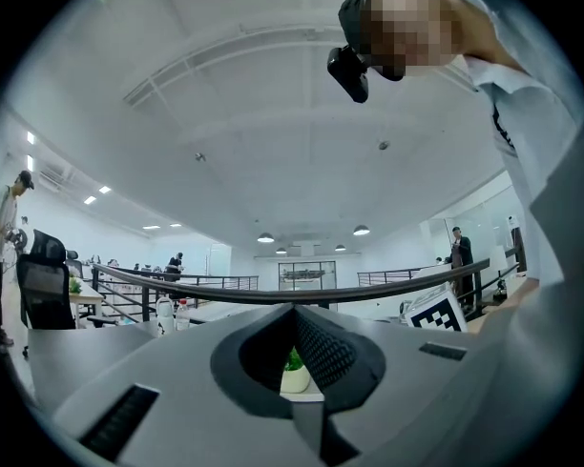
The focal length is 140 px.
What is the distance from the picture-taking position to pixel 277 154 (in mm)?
2960

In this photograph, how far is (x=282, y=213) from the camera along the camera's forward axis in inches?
212.78

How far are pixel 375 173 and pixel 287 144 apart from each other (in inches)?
95.53

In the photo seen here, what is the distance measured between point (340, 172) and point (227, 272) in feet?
16.54

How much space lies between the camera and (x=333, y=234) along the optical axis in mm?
7115

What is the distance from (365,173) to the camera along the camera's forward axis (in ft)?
11.13

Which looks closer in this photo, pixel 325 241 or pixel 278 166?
pixel 278 166

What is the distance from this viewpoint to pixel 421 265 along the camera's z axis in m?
3.35

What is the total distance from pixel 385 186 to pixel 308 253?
429.1 cm

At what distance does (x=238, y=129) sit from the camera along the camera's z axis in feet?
7.42

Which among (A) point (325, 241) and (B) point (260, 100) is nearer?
(B) point (260, 100)

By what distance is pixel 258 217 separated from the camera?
18.792 feet

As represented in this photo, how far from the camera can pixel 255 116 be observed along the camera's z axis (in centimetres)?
206.0

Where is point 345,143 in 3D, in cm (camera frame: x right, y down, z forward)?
(110.9, -187.9, 259.0)

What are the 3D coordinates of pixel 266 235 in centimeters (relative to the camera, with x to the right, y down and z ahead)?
(-76.8, 7.3, 434.5)

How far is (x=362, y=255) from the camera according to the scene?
21.719ft

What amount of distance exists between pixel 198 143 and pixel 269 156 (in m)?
1.57

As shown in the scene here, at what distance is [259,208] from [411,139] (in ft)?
15.92

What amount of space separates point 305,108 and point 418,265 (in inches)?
195.72

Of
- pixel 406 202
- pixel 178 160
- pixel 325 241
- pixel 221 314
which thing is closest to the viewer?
pixel 178 160

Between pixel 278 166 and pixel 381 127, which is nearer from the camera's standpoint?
pixel 381 127

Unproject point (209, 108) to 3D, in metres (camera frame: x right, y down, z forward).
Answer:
(-1.400, -2.090, 1.767)

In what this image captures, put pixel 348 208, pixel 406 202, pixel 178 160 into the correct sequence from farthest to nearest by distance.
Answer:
pixel 348 208, pixel 406 202, pixel 178 160
